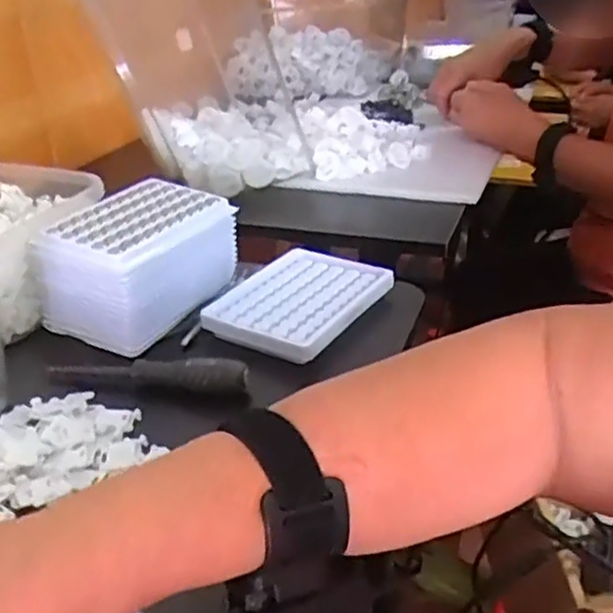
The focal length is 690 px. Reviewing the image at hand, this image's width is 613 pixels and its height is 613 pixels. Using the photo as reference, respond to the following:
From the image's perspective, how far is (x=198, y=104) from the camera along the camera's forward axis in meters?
1.089

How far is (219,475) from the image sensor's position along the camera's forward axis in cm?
26.0

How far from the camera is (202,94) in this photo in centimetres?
105.7

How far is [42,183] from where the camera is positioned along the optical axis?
609 mm

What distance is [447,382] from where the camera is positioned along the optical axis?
0.302 meters

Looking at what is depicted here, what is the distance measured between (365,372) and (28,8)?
0.667 m

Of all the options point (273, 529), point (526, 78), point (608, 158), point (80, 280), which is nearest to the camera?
point (273, 529)

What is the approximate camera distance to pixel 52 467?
0.397 metres

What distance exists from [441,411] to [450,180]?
589mm

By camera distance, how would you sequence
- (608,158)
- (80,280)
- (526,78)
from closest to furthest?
(80,280), (608,158), (526,78)

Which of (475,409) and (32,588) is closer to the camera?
(32,588)

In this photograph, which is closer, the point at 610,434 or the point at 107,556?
the point at 107,556

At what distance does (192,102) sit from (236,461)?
2.982ft

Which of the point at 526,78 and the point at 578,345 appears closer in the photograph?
the point at 578,345

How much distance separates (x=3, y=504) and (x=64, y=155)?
611 mm

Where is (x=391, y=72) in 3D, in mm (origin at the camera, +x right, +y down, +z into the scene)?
(139, -384, 1136)

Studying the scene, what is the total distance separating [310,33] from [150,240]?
784 millimetres

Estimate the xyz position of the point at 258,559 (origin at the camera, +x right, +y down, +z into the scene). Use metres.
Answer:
(-0.018, 0.097, 0.266)

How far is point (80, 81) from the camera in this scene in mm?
865

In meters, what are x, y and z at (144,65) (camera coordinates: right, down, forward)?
(-0.238, -0.353, 1.016)

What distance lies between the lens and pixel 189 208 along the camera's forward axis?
20.74 inches

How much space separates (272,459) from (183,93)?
90.1cm

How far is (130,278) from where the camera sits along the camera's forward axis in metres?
0.467
